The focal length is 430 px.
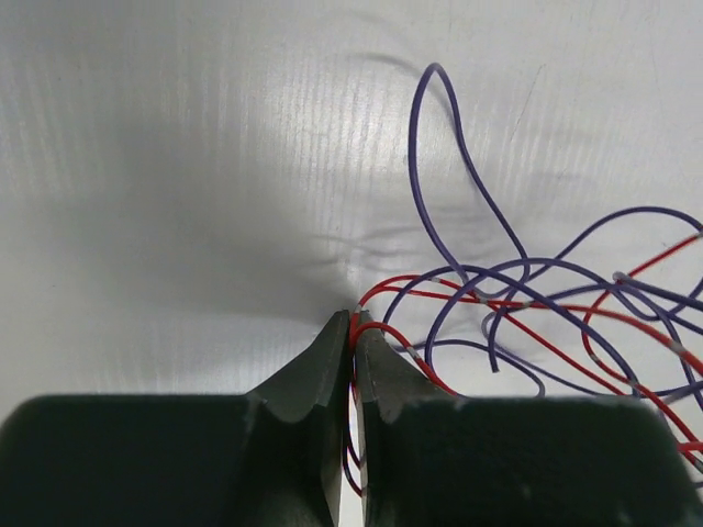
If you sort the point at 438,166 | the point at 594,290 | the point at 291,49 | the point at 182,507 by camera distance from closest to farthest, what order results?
the point at 182,507
the point at 291,49
the point at 438,166
the point at 594,290

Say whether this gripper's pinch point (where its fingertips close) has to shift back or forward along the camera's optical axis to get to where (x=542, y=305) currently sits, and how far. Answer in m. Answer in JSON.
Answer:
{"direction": "forward", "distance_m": 0.018}

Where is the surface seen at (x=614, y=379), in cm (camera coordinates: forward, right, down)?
(19.9, 12.2, 5.1)

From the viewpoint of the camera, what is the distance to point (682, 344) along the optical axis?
0.670ft

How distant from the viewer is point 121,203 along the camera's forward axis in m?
0.12

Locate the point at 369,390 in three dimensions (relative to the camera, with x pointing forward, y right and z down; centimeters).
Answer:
(8.1, 0.3, 2.3)

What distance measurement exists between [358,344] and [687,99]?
0.489 ft

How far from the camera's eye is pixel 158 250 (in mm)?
123

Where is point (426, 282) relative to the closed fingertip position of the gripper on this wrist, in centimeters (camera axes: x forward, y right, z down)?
(0.2, 2.7, -1.3)

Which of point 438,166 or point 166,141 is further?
point 438,166

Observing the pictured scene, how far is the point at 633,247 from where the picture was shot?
0.570 feet

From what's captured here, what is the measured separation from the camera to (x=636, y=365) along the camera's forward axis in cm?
20.2

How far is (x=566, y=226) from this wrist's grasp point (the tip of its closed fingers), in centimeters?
8.8

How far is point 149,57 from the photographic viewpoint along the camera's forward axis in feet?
0.34

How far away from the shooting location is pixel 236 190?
0.401 feet

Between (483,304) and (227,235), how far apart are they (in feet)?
0.31

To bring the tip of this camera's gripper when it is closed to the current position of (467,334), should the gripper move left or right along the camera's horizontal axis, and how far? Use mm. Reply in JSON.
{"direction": "right", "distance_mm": 45}

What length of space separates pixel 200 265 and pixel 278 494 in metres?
0.10

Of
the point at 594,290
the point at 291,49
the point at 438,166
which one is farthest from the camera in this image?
the point at 594,290

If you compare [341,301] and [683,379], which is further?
[683,379]

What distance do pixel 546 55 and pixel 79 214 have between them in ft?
0.47

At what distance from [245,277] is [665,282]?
17.9 centimetres

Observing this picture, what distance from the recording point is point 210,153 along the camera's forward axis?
0.382 feet

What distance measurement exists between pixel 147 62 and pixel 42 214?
4.8 centimetres

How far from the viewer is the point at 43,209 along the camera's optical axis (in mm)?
111

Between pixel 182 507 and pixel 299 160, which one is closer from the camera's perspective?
pixel 182 507

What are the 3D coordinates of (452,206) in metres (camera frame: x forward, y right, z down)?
(0.143, 0.033, -0.021)
